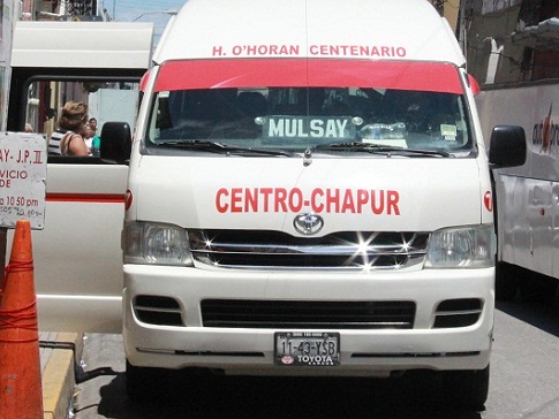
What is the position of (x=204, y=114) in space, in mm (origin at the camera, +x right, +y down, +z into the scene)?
(-438, -556, 8931)

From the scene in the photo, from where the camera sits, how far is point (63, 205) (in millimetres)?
9398

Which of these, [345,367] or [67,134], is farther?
[67,134]

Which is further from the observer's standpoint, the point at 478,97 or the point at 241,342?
the point at 478,97

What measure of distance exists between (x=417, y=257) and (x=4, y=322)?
2271mm

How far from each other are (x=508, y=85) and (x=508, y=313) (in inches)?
92.1

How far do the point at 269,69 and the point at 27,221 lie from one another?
2140mm

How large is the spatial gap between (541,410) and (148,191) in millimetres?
2793

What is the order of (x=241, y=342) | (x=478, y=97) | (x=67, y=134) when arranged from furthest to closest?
(x=478, y=97) > (x=67, y=134) > (x=241, y=342)

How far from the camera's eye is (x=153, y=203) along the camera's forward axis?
8.29m

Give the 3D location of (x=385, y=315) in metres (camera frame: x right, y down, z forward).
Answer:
(0.57, 0.57, 8.22)

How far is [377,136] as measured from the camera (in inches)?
348

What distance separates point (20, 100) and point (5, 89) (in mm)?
15814

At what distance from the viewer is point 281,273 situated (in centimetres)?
814

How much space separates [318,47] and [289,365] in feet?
6.84

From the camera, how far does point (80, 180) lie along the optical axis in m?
9.38

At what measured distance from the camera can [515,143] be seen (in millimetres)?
9334

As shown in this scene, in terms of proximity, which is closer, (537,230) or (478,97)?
(537,230)

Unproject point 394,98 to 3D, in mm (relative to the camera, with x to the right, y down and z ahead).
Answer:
(680, -656, 9021)

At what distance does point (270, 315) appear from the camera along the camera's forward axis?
26.9 feet

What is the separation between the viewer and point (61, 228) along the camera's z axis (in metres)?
9.38

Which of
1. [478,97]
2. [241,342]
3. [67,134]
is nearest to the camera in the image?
[241,342]

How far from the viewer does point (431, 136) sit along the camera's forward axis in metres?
8.91
